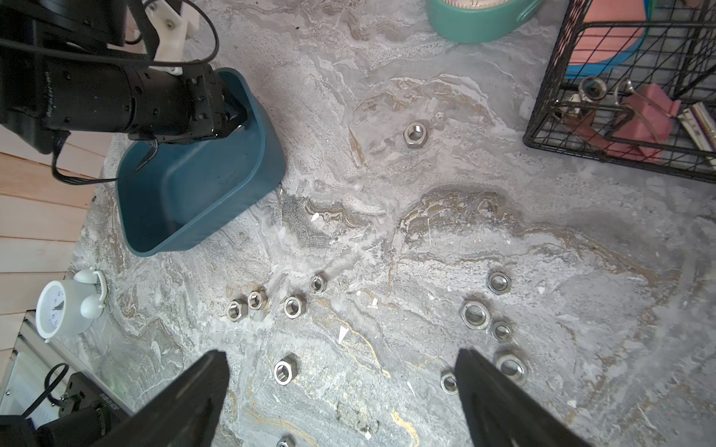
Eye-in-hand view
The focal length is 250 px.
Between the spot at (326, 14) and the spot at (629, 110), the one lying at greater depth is the spot at (326, 14).
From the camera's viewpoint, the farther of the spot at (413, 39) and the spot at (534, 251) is the spot at (413, 39).
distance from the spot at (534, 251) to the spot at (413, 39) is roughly 27 centimeters
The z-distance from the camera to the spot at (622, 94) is 23 centimeters.
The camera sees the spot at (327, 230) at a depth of 31 centimeters.
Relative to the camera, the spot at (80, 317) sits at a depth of 42 centimeters.
